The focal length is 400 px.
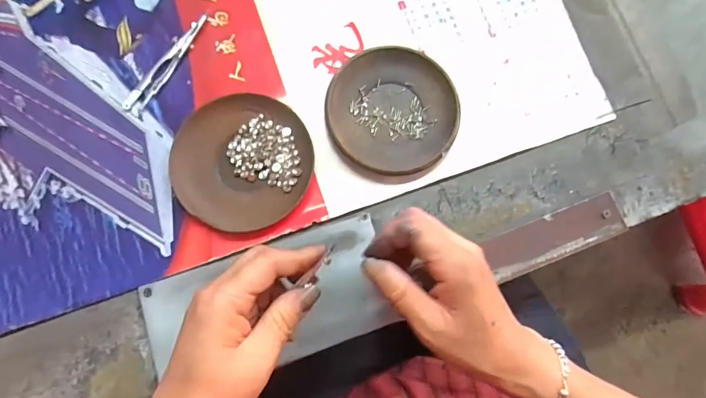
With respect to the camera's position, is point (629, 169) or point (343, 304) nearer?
point (343, 304)

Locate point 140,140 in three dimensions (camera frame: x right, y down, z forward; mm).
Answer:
(-185, -50, 346)

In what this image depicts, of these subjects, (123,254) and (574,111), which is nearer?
(123,254)

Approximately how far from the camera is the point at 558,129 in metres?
0.362

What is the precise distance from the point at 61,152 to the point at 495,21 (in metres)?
0.409

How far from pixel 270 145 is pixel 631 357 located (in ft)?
3.513

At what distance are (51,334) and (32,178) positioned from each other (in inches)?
5.14

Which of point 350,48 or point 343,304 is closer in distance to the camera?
point 343,304

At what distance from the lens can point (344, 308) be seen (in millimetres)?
321

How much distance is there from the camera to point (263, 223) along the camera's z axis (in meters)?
0.327

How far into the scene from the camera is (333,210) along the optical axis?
0.340 meters

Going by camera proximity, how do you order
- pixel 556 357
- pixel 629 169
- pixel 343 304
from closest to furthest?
pixel 556 357 → pixel 343 304 → pixel 629 169

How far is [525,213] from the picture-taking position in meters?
0.351

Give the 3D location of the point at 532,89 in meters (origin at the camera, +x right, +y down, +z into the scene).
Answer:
(0.168, -0.103, 0.373)

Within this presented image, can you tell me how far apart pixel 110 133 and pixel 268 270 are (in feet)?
0.707

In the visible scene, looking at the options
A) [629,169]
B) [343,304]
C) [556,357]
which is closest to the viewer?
[556,357]

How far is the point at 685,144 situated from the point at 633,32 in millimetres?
118

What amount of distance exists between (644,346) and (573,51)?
922mm

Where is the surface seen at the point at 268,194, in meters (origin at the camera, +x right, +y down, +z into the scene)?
(-0.071, -0.003, 0.335)

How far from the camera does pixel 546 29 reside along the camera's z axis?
0.380m

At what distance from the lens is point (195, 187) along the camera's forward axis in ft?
1.073

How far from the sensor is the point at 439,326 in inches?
9.55

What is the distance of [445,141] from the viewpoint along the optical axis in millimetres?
343
